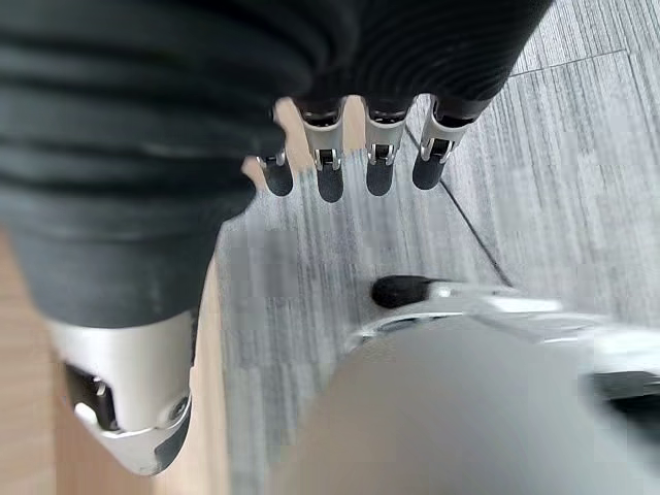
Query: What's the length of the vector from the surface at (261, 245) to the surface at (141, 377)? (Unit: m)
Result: approximately 0.586 m
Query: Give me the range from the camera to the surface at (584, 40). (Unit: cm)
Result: approximately 56.8 cm
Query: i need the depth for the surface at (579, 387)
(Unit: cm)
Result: approximately 12.9 cm
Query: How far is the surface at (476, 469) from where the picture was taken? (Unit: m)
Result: approximately 0.105 m
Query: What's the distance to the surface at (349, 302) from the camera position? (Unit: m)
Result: approximately 0.607 m
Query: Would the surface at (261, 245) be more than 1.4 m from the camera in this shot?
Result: no
